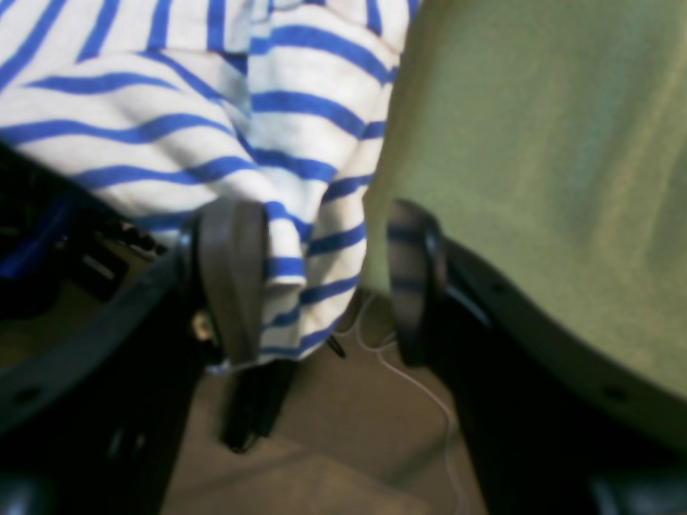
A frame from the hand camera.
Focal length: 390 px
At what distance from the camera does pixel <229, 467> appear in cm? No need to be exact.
92
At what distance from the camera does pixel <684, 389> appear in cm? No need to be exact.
15
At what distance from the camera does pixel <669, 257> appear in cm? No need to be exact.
14
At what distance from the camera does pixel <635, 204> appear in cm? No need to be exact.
15
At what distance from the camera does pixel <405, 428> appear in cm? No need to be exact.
90
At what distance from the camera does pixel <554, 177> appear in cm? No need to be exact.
15
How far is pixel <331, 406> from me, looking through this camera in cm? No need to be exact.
90
